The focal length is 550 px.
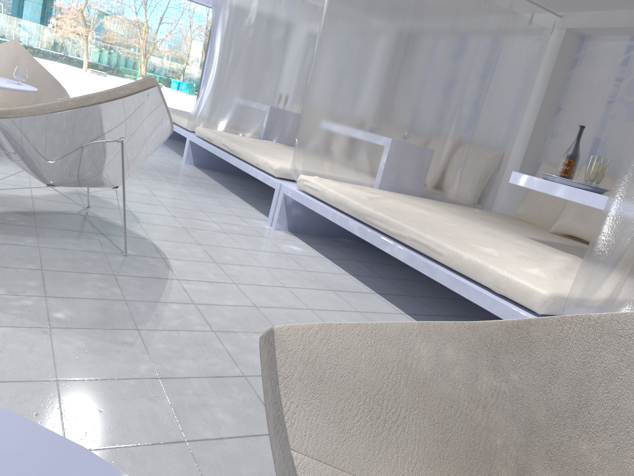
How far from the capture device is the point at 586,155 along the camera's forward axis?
4176 mm

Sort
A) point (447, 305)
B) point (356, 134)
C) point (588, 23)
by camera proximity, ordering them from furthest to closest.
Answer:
point (588, 23)
point (356, 134)
point (447, 305)

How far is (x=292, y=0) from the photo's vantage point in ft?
18.0

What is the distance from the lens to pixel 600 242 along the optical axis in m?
1.74

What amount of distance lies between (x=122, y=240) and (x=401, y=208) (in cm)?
147

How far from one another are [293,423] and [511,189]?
4159 mm

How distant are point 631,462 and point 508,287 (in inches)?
48.5

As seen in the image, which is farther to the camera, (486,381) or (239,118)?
(239,118)

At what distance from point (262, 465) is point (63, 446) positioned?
96 cm

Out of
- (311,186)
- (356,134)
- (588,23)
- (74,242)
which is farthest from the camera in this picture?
(588,23)

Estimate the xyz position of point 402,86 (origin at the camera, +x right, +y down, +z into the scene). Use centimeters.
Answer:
(59, -104, 379)

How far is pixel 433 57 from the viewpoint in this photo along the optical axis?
12.5 feet

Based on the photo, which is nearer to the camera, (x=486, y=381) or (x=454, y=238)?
(x=486, y=381)

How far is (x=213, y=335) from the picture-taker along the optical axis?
1.81 metres

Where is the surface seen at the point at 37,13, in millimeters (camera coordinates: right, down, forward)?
(-4261, -3412, 8369)

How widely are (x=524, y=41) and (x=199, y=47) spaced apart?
681 centimetres

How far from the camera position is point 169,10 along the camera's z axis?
9230mm

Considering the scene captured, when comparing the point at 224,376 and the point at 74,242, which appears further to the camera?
the point at 74,242

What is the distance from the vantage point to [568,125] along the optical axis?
434cm

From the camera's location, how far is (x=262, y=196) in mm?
4748

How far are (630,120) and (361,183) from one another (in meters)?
1.97

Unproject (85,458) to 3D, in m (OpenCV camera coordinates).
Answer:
(-0.14, 0.13, 0.34)

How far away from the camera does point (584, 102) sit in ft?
13.9
